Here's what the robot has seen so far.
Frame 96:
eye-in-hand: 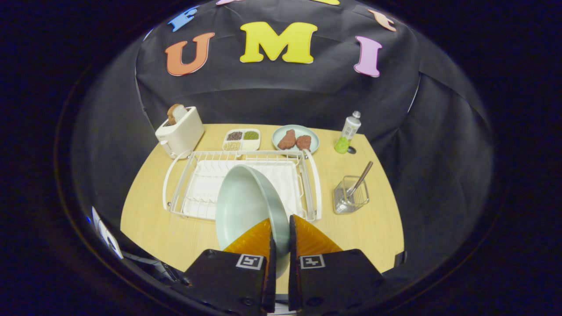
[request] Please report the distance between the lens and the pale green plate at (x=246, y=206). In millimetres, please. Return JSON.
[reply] {"result_mm": 218}
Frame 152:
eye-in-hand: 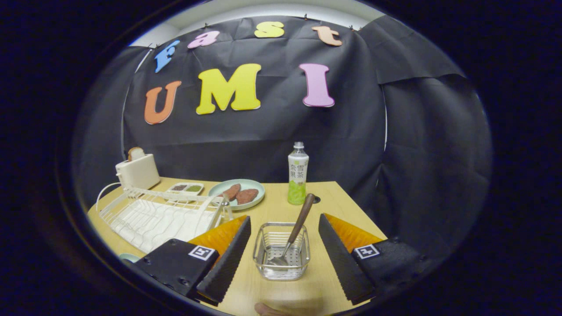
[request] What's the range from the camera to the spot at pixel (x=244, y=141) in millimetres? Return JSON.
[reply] {"result_mm": 656}
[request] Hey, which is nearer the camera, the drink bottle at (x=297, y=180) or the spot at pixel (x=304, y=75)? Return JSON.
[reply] {"result": "drink bottle at (x=297, y=180)"}
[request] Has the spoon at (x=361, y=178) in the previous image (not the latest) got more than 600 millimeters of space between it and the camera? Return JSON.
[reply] {"result": false}
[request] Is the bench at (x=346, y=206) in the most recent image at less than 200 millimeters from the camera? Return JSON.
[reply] {"result": false}
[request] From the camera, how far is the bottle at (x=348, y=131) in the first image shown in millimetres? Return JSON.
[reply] {"result_mm": 505}
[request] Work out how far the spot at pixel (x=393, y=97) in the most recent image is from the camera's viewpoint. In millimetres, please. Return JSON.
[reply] {"result_mm": 514}
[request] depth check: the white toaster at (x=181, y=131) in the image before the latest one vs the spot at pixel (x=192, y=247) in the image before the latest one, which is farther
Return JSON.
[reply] {"result": "white toaster at (x=181, y=131) in the image before the latest one"}
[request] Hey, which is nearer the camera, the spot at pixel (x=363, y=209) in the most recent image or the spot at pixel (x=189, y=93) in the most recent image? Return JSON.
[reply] {"result": "spot at pixel (x=189, y=93) in the most recent image"}
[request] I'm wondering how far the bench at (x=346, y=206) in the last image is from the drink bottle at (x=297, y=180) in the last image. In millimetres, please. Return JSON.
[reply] {"result_mm": 191}
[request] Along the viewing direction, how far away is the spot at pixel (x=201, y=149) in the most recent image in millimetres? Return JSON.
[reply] {"result_mm": 644}
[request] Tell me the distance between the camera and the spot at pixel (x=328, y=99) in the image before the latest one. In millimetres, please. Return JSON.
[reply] {"result_mm": 673}
